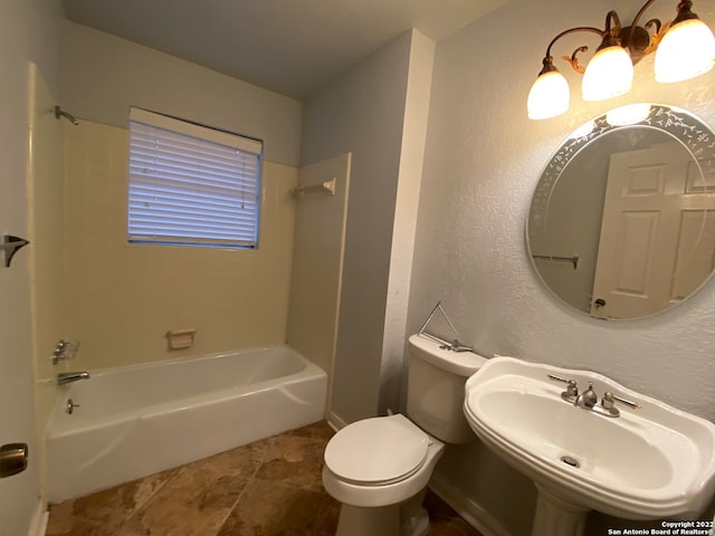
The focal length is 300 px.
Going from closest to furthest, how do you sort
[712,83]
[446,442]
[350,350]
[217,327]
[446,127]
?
1. [712,83]
2. [446,442]
3. [446,127]
4. [350,350]
5. [217,327]

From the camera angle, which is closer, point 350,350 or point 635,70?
point 635,70

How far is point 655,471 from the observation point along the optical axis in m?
0.79

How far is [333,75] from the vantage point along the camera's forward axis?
2.02m

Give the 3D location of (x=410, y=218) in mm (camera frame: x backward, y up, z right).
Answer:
(-1648, 272, 290)

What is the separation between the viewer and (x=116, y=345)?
6.32 ft

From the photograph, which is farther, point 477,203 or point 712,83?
point 477,203

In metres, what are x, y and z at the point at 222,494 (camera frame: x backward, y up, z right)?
(-1.45, -1.09, -0.65)

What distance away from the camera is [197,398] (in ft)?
5.46

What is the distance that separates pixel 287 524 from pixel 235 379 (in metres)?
1.21

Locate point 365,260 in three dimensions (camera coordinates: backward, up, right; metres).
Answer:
(-1.77, 0.04, 0.05)

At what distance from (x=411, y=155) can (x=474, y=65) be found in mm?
482

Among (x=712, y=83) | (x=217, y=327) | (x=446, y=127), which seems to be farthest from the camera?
(x=217, y=327)

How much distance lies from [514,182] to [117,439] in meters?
2.16

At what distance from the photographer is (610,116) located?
1032 mm

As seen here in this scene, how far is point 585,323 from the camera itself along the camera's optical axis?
1071 mm

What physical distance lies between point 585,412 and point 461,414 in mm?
452

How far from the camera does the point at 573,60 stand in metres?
1.05

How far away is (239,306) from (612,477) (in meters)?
2.24

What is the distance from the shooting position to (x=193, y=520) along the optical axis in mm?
1311

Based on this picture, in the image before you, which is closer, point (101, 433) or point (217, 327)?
point (101, 433)

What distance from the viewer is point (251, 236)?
94.2 inches

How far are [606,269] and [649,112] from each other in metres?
0.51
